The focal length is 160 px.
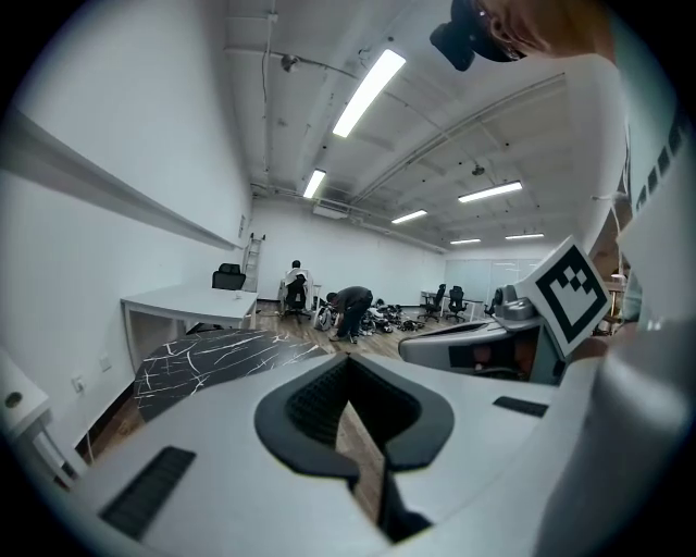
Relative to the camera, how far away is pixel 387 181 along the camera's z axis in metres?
3.48

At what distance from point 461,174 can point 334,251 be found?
4.00 m

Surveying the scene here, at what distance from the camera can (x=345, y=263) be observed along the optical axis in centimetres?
520.5

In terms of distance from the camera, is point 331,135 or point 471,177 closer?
point 331,135

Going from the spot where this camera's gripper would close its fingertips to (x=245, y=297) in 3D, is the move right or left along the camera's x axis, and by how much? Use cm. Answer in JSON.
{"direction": "left", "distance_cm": 104.1}

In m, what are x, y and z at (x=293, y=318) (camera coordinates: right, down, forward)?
(-1.182, 0.971, 3.522)

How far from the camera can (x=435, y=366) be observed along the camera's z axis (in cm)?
12.7

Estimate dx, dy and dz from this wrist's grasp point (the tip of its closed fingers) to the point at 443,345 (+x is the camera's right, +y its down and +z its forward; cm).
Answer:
(7.6, 0.7, 1.3)

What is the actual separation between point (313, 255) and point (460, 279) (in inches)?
213.82

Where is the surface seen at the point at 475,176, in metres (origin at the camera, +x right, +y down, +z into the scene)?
(2.954, -2.238, 2.829)

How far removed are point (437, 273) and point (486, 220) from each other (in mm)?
2736

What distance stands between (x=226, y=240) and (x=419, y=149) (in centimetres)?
391.5

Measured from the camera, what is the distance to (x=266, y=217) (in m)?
4.39

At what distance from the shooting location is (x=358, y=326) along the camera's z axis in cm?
280.0

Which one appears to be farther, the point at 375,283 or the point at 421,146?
the point at 375,283

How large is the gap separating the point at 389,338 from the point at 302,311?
2.00 meters

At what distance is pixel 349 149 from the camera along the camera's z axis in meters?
2.69

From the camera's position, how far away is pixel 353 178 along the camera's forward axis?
370.1 cm

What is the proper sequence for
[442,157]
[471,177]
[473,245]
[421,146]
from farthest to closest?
[473,245]
[471,177]
[442,157]
[421,146]

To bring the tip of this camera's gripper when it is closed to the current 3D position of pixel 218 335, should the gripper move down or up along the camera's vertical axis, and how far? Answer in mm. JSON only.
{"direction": "down", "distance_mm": 268}

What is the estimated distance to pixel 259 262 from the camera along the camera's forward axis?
4.32 m

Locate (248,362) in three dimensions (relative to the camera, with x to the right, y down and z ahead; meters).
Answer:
(-0.396, 0.359, 0.566)

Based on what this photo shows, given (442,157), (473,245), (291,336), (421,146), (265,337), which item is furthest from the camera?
(473,245)

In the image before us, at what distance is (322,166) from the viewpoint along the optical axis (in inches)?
129.04

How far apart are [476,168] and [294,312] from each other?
437.2 cm

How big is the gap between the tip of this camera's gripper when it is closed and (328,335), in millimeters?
2905
